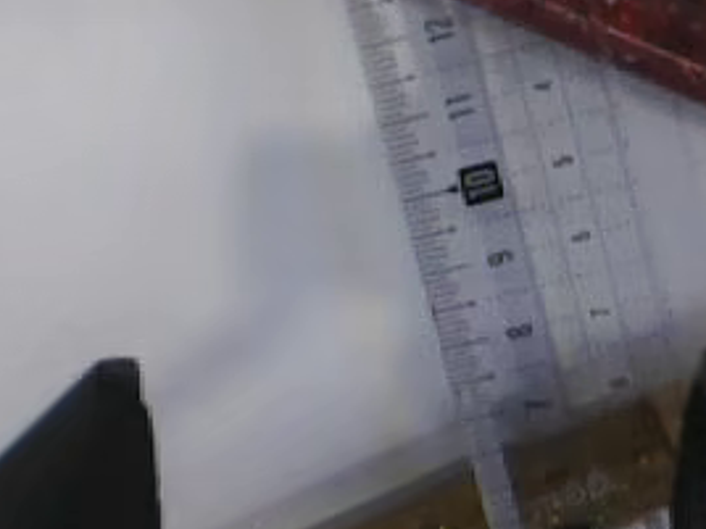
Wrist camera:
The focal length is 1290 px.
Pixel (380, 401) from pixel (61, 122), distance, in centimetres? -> 6 cm
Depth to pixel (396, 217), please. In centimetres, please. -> 18 cm
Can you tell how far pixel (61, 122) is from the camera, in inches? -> 7 in
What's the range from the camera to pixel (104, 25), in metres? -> 0.17 m
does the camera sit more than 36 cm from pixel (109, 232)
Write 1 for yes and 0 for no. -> 0
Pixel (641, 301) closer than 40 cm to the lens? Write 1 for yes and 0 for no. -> 1
